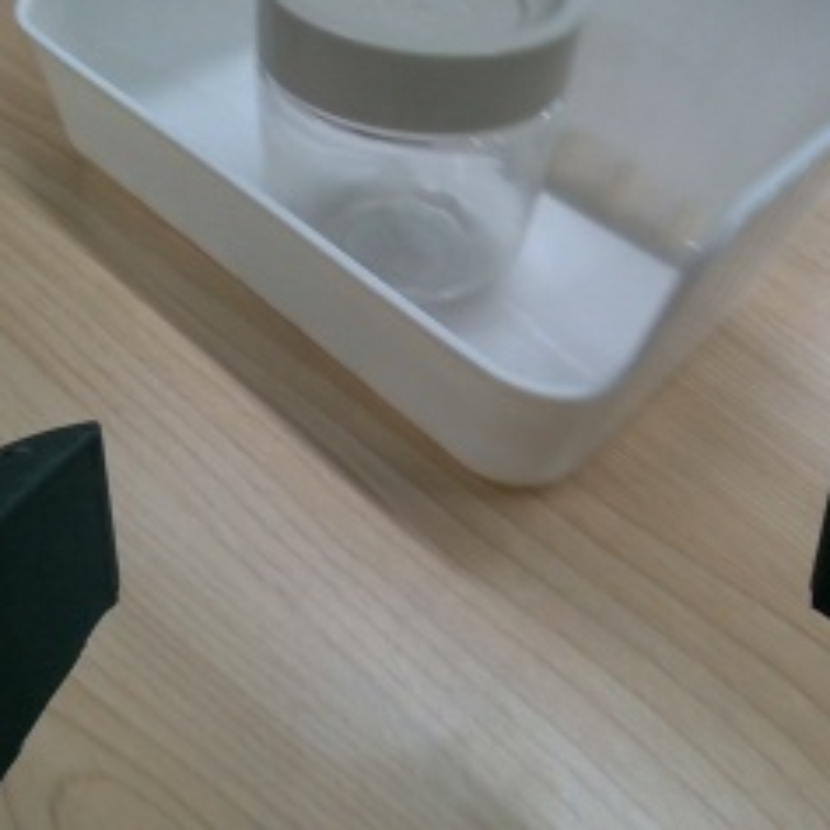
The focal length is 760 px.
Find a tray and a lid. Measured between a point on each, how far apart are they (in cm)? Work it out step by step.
Tray: pixel (733, 85), depth ≈ 22.7 cm
Lid: pixel (418, 61), depth ≈ 15.7 cm
Offset in the image plane ≈ 10.0 cm
Depth offset = 22.7 - 15.7 = 7.0 cm
Straight-line distance = √(offset in the image plane² + depth offset²) = √(10.0² + 7.0²) = 12.2 cm
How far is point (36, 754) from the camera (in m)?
0.152
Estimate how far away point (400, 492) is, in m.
0.197
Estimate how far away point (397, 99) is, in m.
0.162
